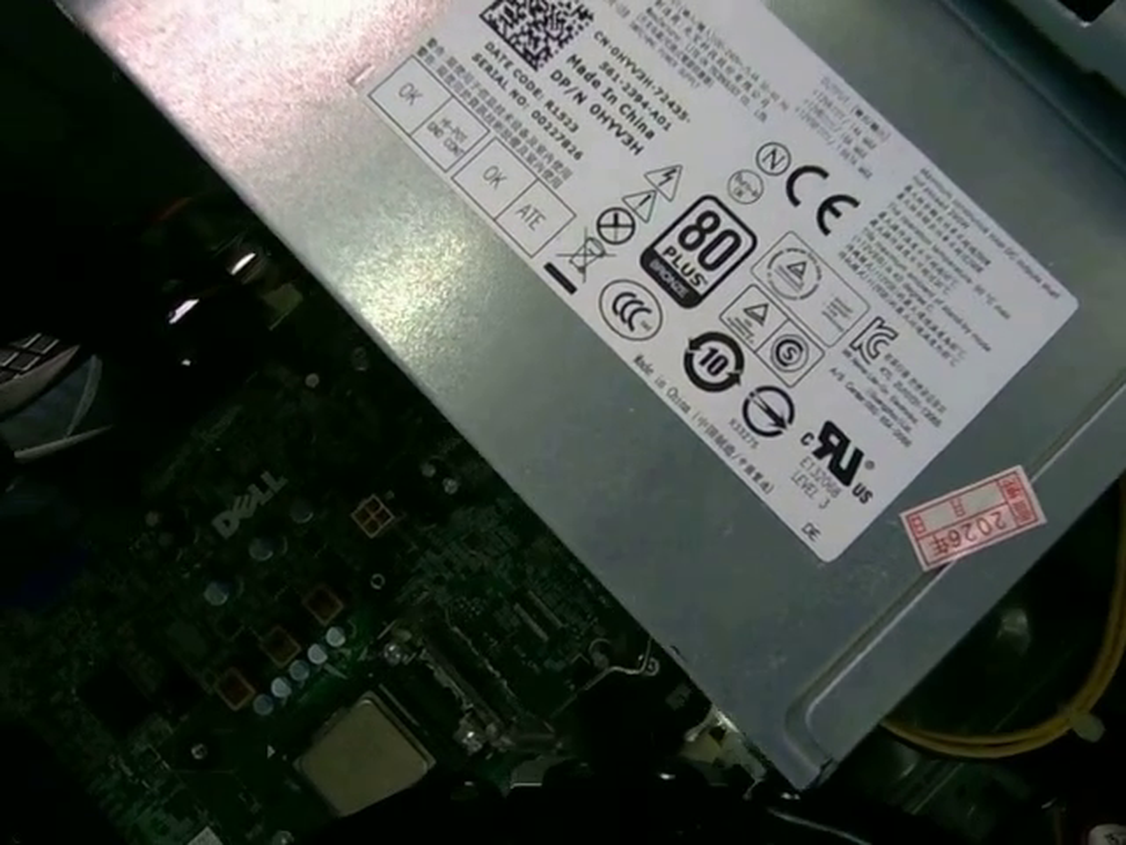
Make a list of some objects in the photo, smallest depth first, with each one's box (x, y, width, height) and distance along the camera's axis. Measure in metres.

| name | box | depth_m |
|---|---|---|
| yellow cable | [885, 479, 241, 280] | 0.147 |
| green motherboard | [0, 283, 669, 562] | 0.213 |

